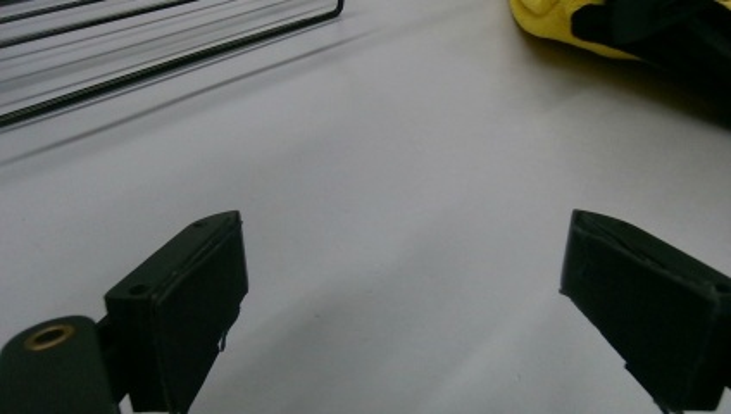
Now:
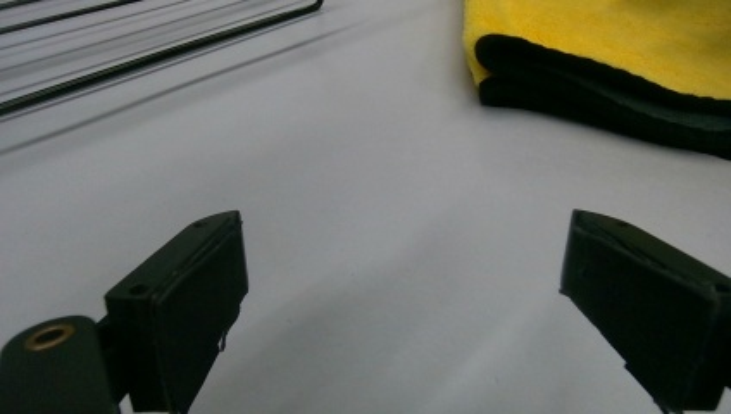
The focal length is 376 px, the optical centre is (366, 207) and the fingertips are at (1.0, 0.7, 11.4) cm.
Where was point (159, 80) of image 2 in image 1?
[175, 86]
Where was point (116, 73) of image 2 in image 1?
[131, 80]
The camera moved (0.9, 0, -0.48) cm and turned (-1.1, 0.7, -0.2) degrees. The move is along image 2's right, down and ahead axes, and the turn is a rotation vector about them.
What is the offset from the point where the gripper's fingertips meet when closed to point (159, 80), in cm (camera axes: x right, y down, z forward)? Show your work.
In image 1: (175, 86)
Lens distortion: small
With the camera's turn undone = (175, 86) rotated by (1.1, -0.7, 0.2) degrees = (168, 77)
Parallax in x = 168 - 159 = 9 px, too small to triangulate
Depth by eye ~ 19.2 cm
Right of the camera ~ -10.7 cm
Down from the camera ~ -6.6 cm
From the fingertips = (right, down, depth) - fingertips = (-10.7, -6.6, 19.2) - (1.0, 0.7, 11.4) = (-11.7, -7.3, 7.8) cm
Between the fingers? no
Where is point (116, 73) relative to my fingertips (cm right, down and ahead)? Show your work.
In image 1: (131, 80)
Lens distortion: small
With the camera's turn undone = (131, 80) rotated by (1.1, -0.7, 0.2) degrees = (123, 70)
Parallax in x = 123 - 116 = 7 px, too small to triangulate
Depth by eye ~ 19.2 cm
Right of the camera = (x - centre x) * depth / focal length = (116 - 366) * 19.2 / 376 = -12.8 cm
Down from the camera = (y - centre y) * depth / focal length = (73 - 207) * 19.2 / 376 = -6.8 cm
From the fingertips = (right, down, depth) - fingertips = (-12.8, -6.8, 19.2) - (1.0, 0.7, 11.4) = (-13.8, -7.5, 7.8) cm
Between the fingers? no
